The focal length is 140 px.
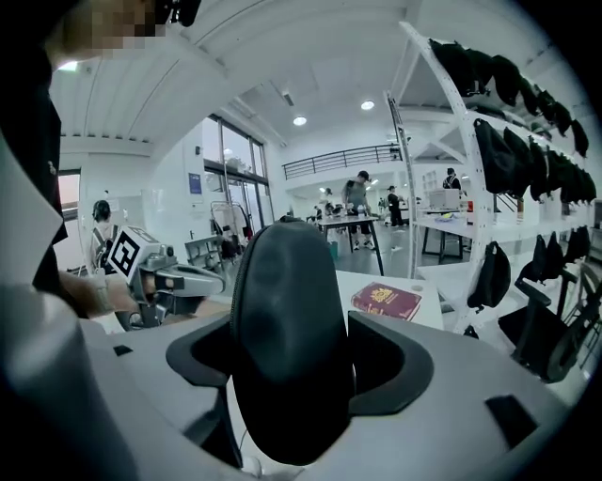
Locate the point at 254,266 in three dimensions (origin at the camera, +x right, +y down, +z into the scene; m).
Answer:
(-0.027, 0.017, 0.085)

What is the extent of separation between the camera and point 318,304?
0.09m

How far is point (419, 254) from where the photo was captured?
6.562 feet

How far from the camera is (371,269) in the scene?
1922mm

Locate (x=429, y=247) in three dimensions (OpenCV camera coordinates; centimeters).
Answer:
(236.8, 15.6, 203.3)

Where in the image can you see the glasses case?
(286, 348)

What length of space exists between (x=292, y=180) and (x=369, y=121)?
4022 mm

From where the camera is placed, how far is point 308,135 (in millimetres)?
4969

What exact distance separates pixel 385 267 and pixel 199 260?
9.214 ft

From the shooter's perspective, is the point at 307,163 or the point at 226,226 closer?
the point at 226,226

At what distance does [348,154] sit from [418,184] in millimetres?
2912

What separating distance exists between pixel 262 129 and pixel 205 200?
149.29 inches

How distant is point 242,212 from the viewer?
3.21m

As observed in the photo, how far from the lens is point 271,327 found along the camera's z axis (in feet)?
0.24

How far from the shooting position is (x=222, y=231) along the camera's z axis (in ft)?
8.66

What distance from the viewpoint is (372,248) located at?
2698 mm

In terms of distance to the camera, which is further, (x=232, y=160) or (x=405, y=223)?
(x=405, y=223)

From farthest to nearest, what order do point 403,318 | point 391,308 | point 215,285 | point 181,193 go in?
point 181,193 → point 391,308 → point 403,318 → point 215,285
